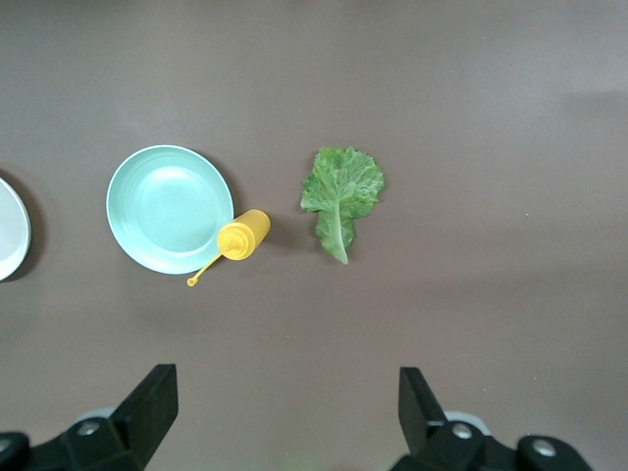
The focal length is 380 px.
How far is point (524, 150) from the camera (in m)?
0.563
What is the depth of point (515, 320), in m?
0.618
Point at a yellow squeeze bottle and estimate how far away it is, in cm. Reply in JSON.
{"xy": [240, 235], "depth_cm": 45.5}
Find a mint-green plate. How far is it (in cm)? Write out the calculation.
Position in the image: (169, 198)
Edge pixels: (143, 265), (192, 151)
Size in pixels = √((192 − 143)² + (265 − 151)²) = 124 px
Actual size ≈ 19.8 cm
Distance from the camera = focal length × actual size ÷ size in pixels = 380 × 19.8 ÷ 124 = 60.7 cm
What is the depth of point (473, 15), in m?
0.529
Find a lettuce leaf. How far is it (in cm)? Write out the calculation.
Position in the image: (343, 183)
Edge pixels: (319, 234), (360, 152)
Size in pixels = √((360 − 319)² + (234 − 152)²) = 92 px
Actual size ≈ 13.9 cm
Distance from the camera = focal length × actual size ÷ size in pixels = 380 × 13.9 ÷ 92 = 57.4 cm
